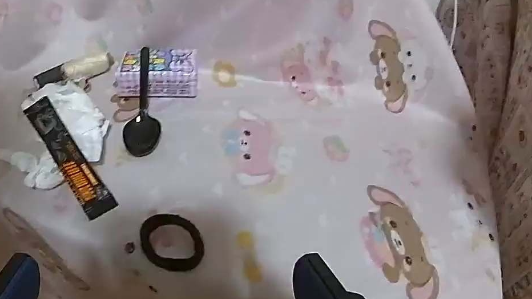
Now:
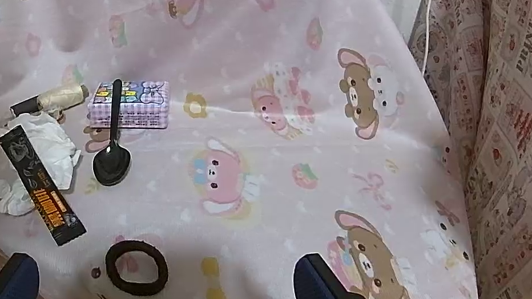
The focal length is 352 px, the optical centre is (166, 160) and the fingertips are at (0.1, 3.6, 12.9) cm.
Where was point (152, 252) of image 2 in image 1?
[187, 226]
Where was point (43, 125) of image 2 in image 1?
[69, 95]
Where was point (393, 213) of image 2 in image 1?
[422, 190]
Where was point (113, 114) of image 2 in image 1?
[142, 83]
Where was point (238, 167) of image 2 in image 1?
[270, 138]
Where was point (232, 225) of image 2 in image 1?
[265, 198]
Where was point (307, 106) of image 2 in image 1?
[337, 78]
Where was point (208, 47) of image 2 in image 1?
[237, 15]
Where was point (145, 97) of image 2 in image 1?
[174, 65]
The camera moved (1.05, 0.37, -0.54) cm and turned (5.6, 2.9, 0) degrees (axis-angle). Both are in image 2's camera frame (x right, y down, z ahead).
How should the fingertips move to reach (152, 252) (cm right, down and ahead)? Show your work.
In image 1: (187, 226)
Lens distortion: too large to triangulate
Depth by eye ≈ 21.1 cm
Right of the camera = (x - centre x) × depth / focal length = (152 - 166) × 21.1 / 352 = -0.8 cm
Down from the camera = (y - centre y) × depth / focal length = (252 - 160) × 21.1 / 352 = 5.5 cm
Offset = (right, down, depth) - fingertips = (-0.8, 5.5, 21.1) - (0.1, 3.6, 12.9) = (-0.9, 1.9, 8.2) cm
Would closing now pinch that exact spot? no
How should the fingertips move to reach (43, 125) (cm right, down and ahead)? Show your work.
In image 1: (69, 95)
Lens distortion: small
With the camera's turn undone = (69, 95) rotated by (-5.6, -2.9, 0) degrees = (51, 129)
Shift in x = 51 - 43 = 8 px, too small to triangulate
Depth by eye ≈ 27.5 cm
Right of the camera ≈ -10.2 cm
Down from the camera ≈ -2.8 cm
Offset = (right, down, depth) - fingertips = (-10.2, -2.8, 27.5) - (0.1, 3.6, 12.9) = (-10.3, -6.4, 14.6) cm
Would closing now pinch that exact spot? no
